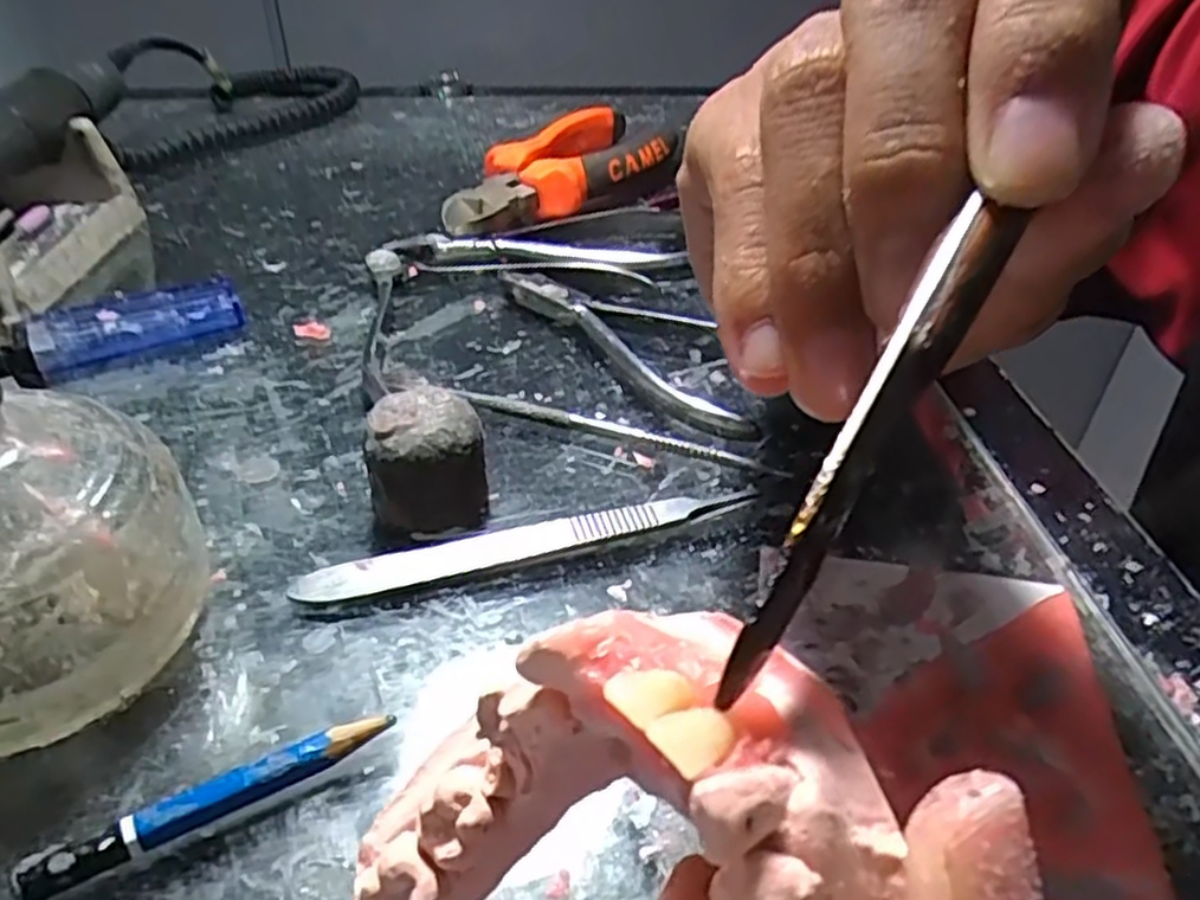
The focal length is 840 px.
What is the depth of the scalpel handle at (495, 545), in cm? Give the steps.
Edges: (290, 596), (754, 499)
True size across the line of sight ≈ 12.2 cm
Apparent size = √((754 − 290)² + (596 − 499)²) = 474 px
Depth = focal length × true size / apparent size = 840 × 12.2 / 474 = 21.6 cm
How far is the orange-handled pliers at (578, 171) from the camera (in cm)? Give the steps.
Edges: (445, 199), (684, 145)
True size across the line of sight ≈ 11.3 cm
Apparent size = √((684 − 445)² + (199 − 145)²) = 245 px
Depth = focal length × true size / apparent size = 840 × 11.3 / 245 = 38.7 cm
